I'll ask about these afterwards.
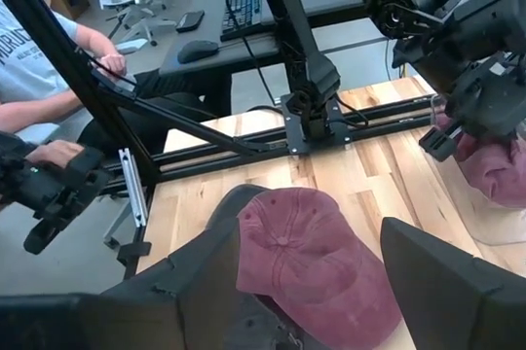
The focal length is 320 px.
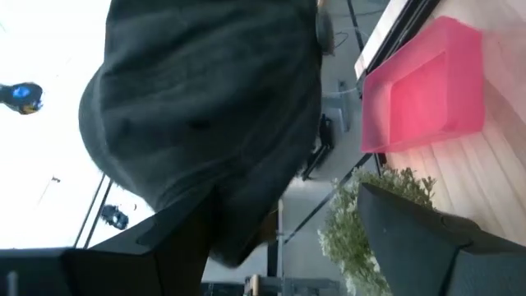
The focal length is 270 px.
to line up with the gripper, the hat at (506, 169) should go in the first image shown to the left.
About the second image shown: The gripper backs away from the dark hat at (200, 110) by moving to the right.
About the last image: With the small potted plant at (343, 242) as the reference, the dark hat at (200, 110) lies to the left in the picture.
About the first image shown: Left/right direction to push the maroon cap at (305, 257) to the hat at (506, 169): right.
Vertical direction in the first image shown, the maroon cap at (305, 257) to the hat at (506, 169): up.
